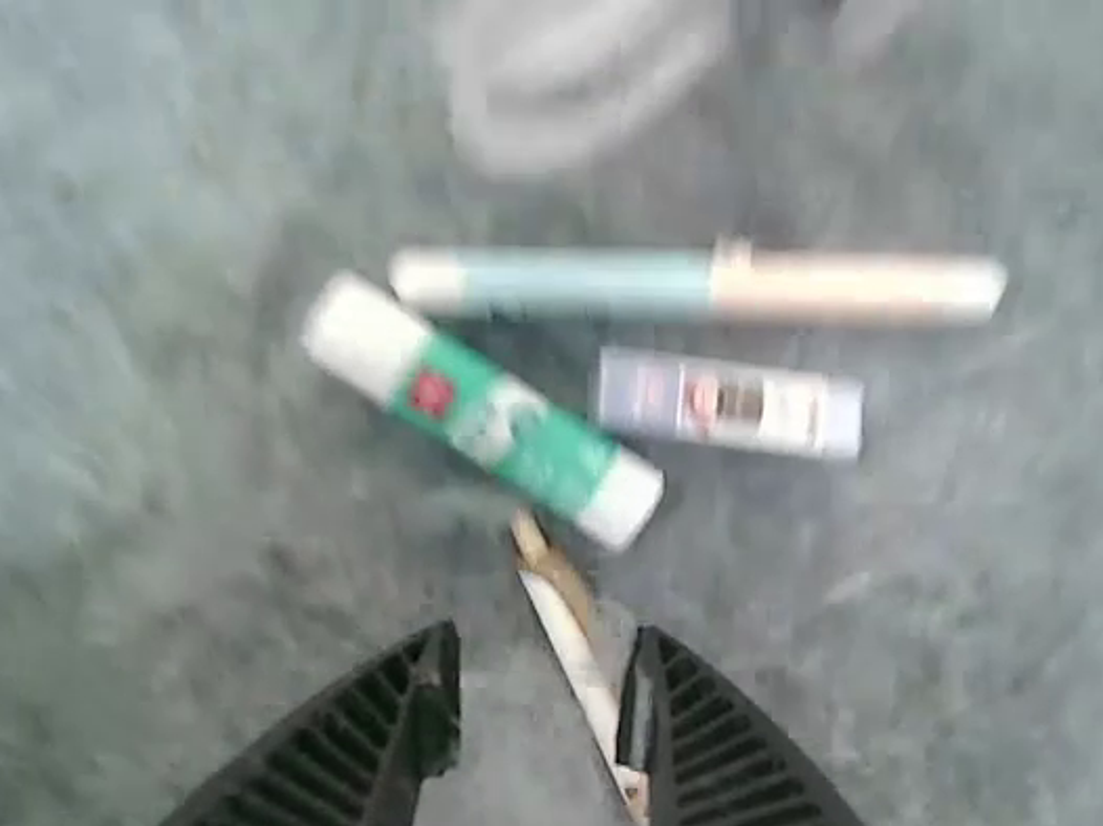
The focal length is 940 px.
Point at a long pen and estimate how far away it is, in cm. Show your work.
Pixel: (690, 284)
Endpoints: (388, 274), (1005, 287)
Apparent span = √((1005 − 388)² + (287 − 274)²) = 617 px
Real span ≈ 14.7 cm
Depth = focal length × real span ÷ apparent span = 940 × 14.7 ÷ 617 = 22.4 cm
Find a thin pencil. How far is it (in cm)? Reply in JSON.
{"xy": [575, 642], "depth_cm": 20.9}
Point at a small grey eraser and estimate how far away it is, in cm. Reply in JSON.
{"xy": [728, 403], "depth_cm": 20.6}
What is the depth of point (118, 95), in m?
0.217
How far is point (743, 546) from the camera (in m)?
0.217
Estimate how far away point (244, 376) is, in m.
0.212
